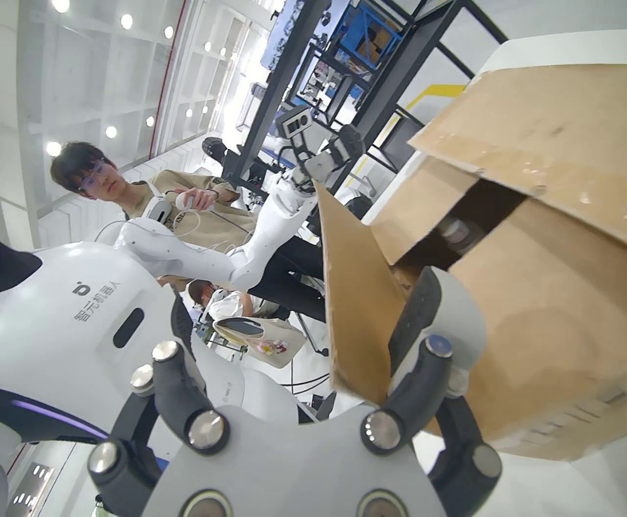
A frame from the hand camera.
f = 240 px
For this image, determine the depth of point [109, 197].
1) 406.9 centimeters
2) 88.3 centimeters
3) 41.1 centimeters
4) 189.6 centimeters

2

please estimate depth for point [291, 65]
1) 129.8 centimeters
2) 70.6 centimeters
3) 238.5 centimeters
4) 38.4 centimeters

2

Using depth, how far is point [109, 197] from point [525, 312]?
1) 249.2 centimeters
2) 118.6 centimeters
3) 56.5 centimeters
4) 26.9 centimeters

2

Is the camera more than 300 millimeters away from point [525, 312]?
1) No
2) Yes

1

